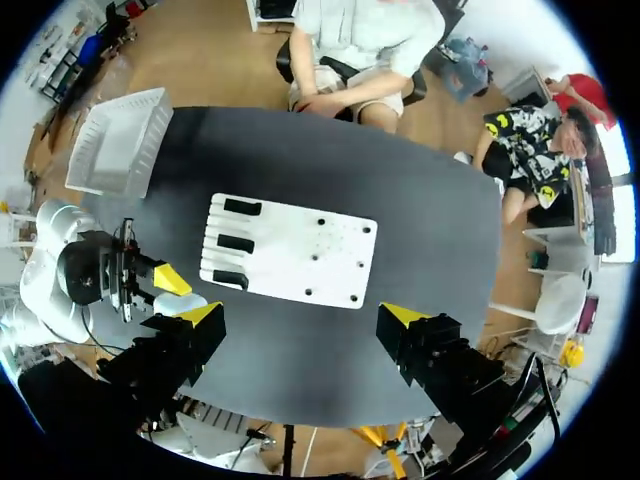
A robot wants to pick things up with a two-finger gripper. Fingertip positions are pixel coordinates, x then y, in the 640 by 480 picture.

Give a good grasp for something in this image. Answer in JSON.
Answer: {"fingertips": [[243, 220], [248, 196]]}

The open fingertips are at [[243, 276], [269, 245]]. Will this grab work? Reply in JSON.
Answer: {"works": false, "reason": "slips"}

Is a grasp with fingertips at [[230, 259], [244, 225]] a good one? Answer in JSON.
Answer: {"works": true}

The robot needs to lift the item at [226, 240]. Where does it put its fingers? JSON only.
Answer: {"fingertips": [[236, 255], [241, 231]]}

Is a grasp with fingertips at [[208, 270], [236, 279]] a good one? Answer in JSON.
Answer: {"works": false, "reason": "finger_hits_object"}

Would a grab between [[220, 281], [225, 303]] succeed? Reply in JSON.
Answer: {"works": false, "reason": "finger_hits_object"}

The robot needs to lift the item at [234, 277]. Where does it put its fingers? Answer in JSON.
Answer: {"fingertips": [[232, 288], [235, 265]]}

